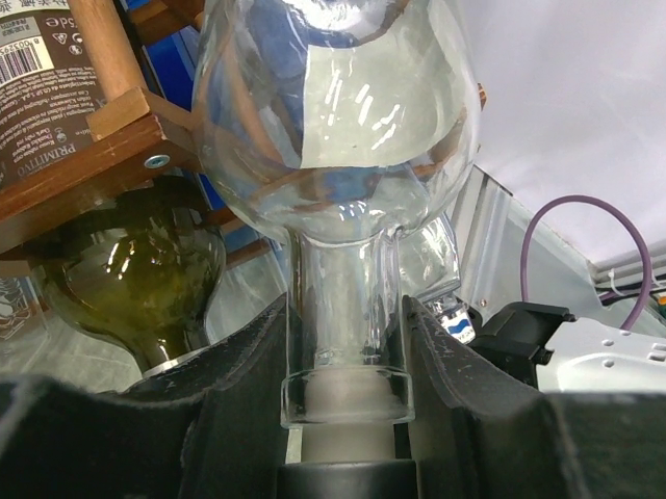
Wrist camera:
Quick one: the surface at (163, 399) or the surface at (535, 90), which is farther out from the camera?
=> The surface at (535, 90).
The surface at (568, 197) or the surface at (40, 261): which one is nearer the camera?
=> The surface at (40, 261).
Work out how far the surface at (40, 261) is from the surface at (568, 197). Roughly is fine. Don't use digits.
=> Fifty-one centimetres.
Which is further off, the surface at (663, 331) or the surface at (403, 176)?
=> The surface at (663, 331).
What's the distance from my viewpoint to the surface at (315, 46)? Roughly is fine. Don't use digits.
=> Eleven centimetres.
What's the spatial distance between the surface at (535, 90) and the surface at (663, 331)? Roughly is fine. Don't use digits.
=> Forty-eight centimetres.
